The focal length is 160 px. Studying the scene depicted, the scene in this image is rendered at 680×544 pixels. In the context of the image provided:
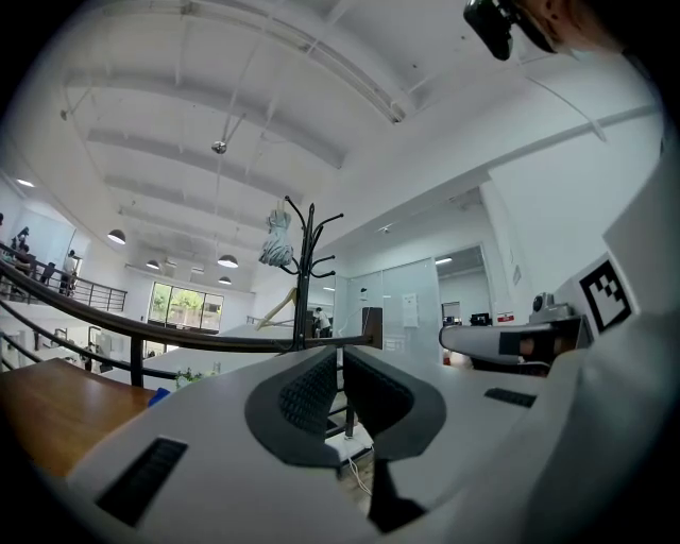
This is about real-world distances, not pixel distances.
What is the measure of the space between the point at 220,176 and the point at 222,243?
3.090 meters

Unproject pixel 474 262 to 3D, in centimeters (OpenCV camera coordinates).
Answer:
(475.0, -25.1, 461.3)

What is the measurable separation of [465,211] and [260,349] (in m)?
3.618

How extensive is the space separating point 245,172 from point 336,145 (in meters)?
1.825

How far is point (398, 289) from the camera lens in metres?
3.230

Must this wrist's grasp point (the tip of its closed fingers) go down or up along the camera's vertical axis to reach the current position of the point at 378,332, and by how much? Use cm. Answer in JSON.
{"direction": "down", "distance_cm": 48.7}

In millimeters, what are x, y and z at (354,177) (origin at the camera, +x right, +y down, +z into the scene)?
(225, -1298, 2064)

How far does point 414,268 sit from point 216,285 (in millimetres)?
7248

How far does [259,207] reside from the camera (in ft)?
11.664

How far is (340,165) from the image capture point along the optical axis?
2351 millimetres

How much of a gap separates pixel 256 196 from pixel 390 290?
364.2 centimetres

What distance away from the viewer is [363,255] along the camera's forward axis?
4258mm

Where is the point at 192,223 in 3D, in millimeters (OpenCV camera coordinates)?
(-4406, -1413, 3768)

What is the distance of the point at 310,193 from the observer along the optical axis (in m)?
3.167

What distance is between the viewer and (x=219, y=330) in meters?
5.878

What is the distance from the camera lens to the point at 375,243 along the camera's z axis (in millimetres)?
4015

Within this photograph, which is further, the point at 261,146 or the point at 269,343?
the point at 261,146

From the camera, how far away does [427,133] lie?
1232 millimetres

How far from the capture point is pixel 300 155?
2.132 m

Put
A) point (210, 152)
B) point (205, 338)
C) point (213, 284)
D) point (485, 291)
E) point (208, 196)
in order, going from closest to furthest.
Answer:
point (205, 338) < point (210, 152) < point (208, 196) < point (485, 291) < point (213, 284)

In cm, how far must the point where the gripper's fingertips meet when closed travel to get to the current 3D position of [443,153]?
175.2

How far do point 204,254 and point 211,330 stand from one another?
3.378 metres

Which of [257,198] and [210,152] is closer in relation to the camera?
[210,152]

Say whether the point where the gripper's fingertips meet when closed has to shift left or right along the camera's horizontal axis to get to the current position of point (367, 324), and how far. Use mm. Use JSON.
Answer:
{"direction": "right", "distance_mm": 246}

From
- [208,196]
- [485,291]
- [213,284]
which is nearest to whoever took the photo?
[208,196]

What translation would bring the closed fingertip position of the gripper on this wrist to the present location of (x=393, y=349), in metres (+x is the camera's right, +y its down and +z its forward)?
(1.134, 1.581, 2.909)

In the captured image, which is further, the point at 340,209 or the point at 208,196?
the point at 208,196
